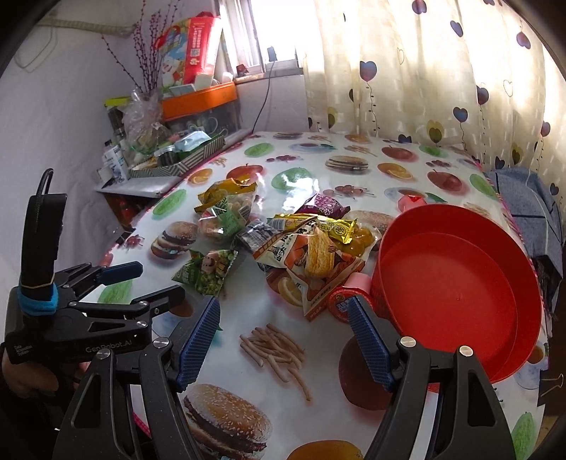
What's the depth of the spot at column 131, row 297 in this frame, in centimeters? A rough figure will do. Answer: about 25 cm
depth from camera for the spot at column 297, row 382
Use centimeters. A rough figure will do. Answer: about 16 cm
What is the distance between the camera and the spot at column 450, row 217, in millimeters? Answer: about 223 mm
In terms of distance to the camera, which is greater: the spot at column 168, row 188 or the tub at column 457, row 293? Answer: the spot at column 168, row 188
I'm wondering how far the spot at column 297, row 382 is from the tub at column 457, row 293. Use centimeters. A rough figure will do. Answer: about 20 cm
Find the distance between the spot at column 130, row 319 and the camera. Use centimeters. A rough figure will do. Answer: about 12 cm
